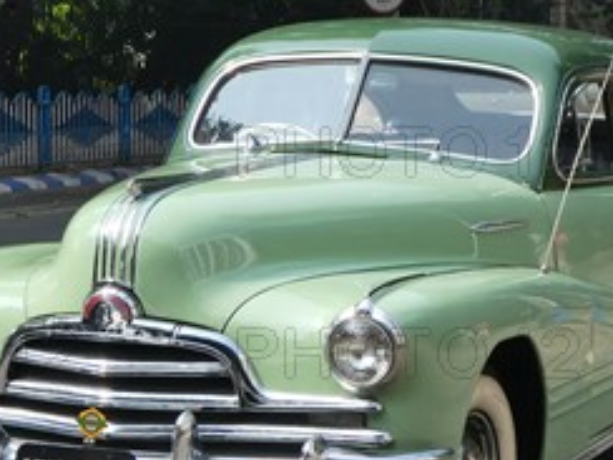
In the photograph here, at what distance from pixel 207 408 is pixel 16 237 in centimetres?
1296

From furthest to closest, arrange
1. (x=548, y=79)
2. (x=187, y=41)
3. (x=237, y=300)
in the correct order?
(x=187, y=41) > (x=548, y=79) > (x=237, y=300)

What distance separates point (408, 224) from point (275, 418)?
106 cm

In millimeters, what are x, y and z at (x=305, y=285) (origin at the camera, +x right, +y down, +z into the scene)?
(-3, 173, 5720)

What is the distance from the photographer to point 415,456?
5.39 metres

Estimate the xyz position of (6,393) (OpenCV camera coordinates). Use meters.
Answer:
(-0.94, 0.51, 5.81)

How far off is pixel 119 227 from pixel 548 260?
174 centimetres

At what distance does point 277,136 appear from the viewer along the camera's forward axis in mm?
7112

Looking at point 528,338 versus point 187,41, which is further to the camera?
point 187,41

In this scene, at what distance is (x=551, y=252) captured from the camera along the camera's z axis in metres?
6.71

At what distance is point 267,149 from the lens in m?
6.99

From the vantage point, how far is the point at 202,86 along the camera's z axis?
7.64 meters

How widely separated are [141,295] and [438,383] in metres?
0.95

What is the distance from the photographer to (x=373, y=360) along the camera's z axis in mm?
5407

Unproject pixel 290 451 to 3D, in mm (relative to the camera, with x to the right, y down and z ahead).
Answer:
(-49, 658, 5423)

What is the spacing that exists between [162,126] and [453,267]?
76.3ft

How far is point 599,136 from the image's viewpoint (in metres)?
7.42

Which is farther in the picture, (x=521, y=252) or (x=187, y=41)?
(x=187, y=41)

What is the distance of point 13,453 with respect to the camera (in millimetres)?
5665

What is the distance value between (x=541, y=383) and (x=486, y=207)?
690 millimetres

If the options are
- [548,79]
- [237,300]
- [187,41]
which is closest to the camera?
[237,300]

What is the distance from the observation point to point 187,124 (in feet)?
24.6
